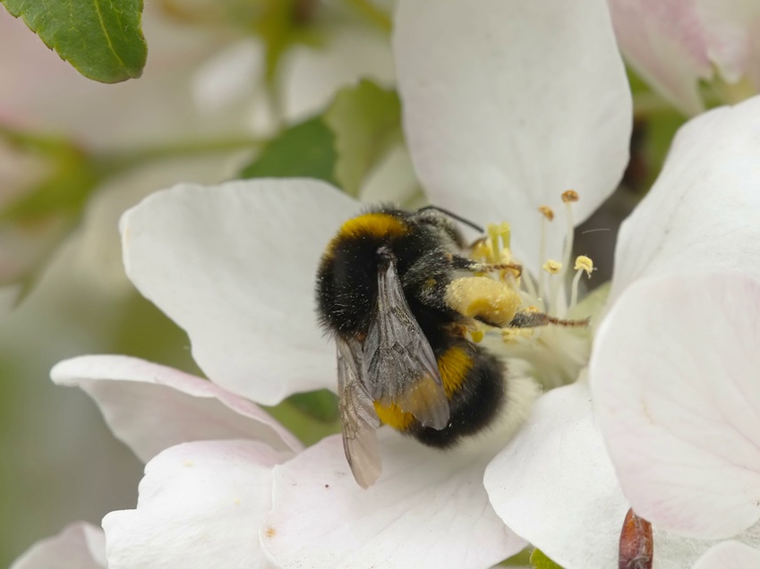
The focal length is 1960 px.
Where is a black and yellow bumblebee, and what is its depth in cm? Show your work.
Location: (413, 329)
Edge pixels: (405, 210), (419, 439)
Span in pixels = √((419 − 405)² + (439 − 210)²) = 229 px
Physical span ≈ 1.4 cm
Depth = focal length × physical span ÷ span in pixels = 1960 × 1.4 ÷ 229 = 12.0 cm
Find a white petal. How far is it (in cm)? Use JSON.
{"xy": [756, 186], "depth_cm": 11.5}
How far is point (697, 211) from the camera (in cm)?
11.8
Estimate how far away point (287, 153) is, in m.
0.14
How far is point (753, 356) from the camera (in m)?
0.10
